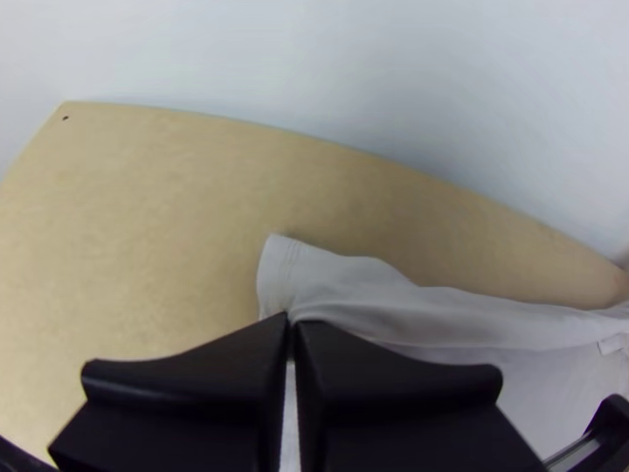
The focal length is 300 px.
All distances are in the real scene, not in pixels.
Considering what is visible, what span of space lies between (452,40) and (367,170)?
0.138m

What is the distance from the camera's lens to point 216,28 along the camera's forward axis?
7.24 inches

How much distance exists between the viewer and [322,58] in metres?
0.210

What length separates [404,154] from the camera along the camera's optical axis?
294 millimetres

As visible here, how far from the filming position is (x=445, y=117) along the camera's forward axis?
251 millimetres

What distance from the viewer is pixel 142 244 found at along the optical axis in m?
0.169

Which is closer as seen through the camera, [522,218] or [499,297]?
[499,297]

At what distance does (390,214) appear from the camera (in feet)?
0.777

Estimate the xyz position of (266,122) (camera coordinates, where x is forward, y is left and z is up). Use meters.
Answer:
(0.265, 0.044, 0.106)

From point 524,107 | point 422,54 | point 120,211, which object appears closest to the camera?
point 120,211

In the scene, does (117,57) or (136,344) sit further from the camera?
(117,57)

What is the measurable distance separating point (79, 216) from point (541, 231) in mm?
474

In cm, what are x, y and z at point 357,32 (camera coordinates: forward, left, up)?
(19.0, -3.6, 15.4)

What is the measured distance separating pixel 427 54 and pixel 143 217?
0.246 meters

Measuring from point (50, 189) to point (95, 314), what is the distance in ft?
0.377

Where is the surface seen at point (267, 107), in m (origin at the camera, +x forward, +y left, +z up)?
(0.251, 0.040, 0.116)

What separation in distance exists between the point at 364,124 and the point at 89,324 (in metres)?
0.270

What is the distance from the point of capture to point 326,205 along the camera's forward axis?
0.732 ft

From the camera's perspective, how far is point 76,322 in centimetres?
13.2

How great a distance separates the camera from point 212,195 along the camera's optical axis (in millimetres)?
201

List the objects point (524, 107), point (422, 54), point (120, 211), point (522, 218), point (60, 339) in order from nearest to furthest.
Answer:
point (60, 339) → point (120, 211) → point (422, 54) → point (524, 107) → point (522, 218)

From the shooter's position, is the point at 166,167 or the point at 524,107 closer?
the point at 166,167

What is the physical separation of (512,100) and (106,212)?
0.354 meters
